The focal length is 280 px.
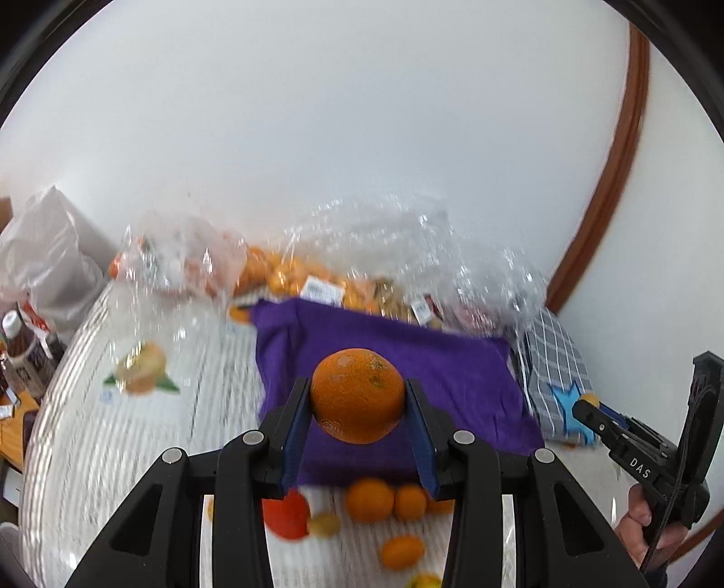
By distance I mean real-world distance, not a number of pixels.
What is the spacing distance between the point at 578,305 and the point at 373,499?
0.743m

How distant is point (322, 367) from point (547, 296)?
790 millimetres

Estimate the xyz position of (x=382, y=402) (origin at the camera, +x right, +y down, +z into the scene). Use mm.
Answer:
(9, 34, 101)

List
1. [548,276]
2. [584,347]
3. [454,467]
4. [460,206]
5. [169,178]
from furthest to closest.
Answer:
1. [548,276]
2. [584,347]
3. [460,206]
4. [169,178]
5. [454,467]

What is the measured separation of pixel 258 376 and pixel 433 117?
0.465 meters

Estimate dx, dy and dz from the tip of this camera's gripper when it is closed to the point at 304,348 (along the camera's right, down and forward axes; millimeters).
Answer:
(-63, 7, 194)

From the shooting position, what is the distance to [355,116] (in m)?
0.350

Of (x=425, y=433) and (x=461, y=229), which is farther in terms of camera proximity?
(x=461, y=229)

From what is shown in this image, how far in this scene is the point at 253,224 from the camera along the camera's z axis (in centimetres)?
41.2

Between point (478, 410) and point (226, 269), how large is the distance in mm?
380

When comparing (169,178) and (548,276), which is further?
(548,276)

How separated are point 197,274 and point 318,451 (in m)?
0.236

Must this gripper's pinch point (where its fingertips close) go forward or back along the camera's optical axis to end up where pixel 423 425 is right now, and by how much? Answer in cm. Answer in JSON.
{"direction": "back", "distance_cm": 4.5}

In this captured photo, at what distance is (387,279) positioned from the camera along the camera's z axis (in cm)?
44.8

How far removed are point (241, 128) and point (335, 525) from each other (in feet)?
1.613

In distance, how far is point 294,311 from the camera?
320 millimetres

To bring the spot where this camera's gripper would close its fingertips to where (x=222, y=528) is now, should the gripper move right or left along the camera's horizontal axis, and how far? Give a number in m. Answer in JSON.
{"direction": "left", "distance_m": 0.029}

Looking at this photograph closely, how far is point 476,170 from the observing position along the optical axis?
43.9cm

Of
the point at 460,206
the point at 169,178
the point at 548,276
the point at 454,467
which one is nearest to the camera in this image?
the point at 454,467

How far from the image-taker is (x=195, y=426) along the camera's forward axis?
204 millimetres

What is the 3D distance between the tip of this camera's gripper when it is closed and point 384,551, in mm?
156

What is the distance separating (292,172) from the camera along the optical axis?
0.385 meters

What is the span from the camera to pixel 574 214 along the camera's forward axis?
1.757ft

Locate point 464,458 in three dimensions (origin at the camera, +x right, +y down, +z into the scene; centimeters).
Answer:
(3.1, 4.2, 6.9)

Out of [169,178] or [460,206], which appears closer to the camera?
[169,178]

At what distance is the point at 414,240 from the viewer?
450 mm

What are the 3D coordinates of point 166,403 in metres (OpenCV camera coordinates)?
(-0.179, 0.085, 0.207)
